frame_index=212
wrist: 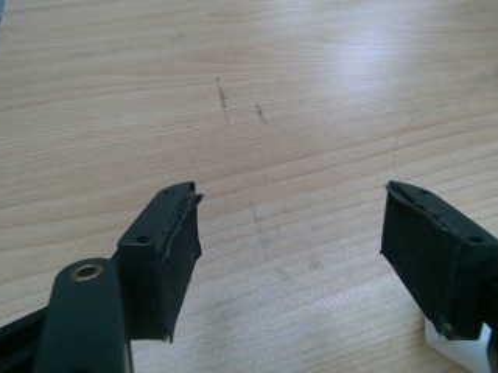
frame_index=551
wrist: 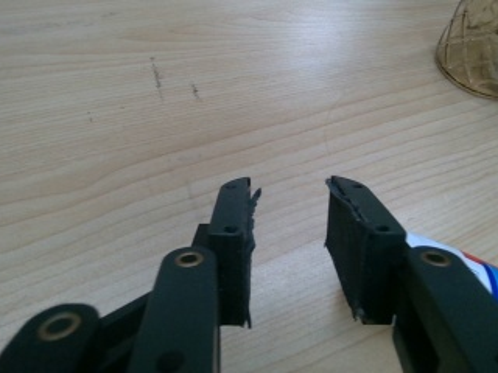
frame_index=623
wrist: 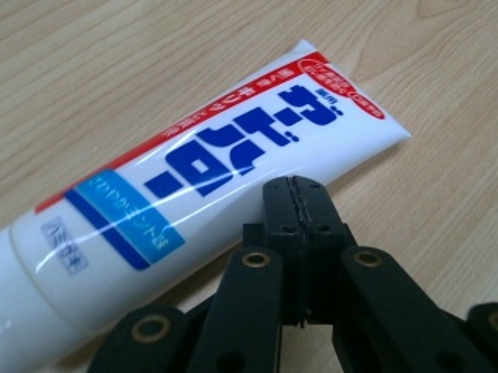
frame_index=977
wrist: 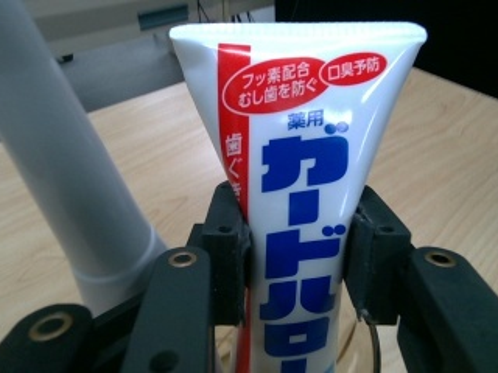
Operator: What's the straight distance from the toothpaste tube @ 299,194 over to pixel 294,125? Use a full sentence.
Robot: The 3D distance between the toothpaste tube @ 299,194 and pixel 294,125 comes to 17 millimetres.
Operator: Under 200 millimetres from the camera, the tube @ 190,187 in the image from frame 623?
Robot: yes
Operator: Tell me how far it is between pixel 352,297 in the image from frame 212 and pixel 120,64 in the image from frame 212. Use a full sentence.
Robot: The distance from pixel 352,297 in the image from frame 212 to pixel 120,64 in the image from frame 212 is 214 millimetres.
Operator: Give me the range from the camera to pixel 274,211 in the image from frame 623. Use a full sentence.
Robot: Pixel 274,211 in the image from frame 623 is at a depth of 83 millimetres.
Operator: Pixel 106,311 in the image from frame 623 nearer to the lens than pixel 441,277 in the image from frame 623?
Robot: yes
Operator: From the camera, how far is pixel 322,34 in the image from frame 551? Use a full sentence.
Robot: Pixel 322,34 in the image from frame 551 sits 251 millimetres from the camera.
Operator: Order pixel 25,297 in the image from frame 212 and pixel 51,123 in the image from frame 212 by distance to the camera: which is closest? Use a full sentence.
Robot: Between pixel 25,297 in the image from frame 212 and pixel 51,123 in the image from frame 212, the one that comes first in depth is pixel 25,297 in the image from frame 212.
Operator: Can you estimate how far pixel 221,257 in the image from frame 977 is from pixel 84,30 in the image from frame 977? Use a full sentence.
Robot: Pixel 221,257 in the image from frame 977 lies at a distance from pixel 84,30 in the image from frame 977 of about 1349 millimetres.
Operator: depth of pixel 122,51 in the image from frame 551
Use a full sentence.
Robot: Along the camera's viewing axis, pixel 122,51 in the image from frame 551 is 228 millimetres out.
